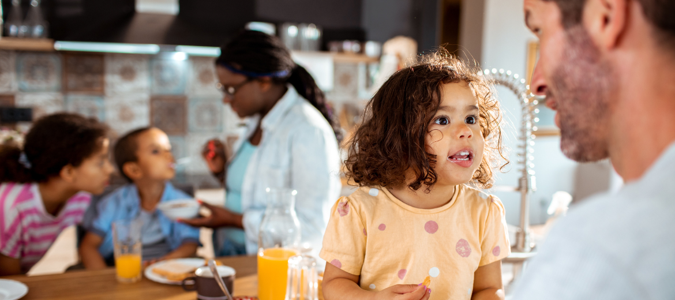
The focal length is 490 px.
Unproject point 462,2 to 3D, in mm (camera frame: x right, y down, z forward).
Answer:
(764, -902, 2992)

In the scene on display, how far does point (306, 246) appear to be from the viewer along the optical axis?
1.36 meters

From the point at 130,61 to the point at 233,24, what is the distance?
897 mm

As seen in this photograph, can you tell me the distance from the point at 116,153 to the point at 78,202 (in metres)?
0.28

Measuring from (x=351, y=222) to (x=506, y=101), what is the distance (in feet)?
8.39

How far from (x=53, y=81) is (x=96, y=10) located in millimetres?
692

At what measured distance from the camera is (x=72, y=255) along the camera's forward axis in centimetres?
304

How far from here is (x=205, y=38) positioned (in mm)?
3033

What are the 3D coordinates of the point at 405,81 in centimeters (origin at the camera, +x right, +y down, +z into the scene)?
(12, -12, 84)

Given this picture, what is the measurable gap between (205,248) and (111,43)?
1.41 metres

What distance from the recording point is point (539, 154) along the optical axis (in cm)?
356

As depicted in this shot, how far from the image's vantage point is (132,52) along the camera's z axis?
337 cm

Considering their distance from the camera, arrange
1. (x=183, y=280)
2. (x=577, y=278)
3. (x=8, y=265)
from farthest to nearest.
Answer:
1. (x=8, y=265)
2. (x=183, y=280)
3. (x=577, y=278)

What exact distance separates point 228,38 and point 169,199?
1.44 metres

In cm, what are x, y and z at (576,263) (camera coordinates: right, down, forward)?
(17, 8, 35)

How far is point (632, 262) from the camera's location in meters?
0.34

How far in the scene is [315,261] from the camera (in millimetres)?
827

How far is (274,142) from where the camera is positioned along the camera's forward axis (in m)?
1.63

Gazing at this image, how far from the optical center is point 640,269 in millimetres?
338

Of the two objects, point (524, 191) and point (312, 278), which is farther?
point (524, 191)

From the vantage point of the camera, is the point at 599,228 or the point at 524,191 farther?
the point at 524,191

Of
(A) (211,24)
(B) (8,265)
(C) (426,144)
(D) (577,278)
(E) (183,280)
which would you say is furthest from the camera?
(A) (211,24)

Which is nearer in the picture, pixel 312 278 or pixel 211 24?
pixel 312 278
